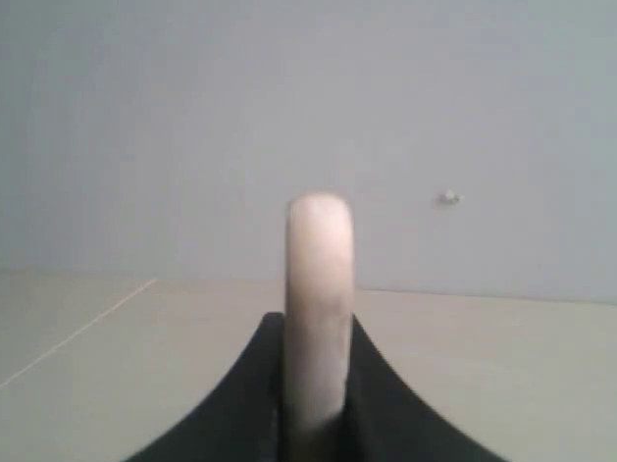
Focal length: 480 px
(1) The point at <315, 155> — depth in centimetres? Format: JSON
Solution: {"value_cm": 59.1}
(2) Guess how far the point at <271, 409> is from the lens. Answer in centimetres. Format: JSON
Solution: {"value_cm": 7.8}
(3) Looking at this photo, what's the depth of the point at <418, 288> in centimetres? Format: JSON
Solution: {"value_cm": 60.3}
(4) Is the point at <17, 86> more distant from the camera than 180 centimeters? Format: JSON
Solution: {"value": false}
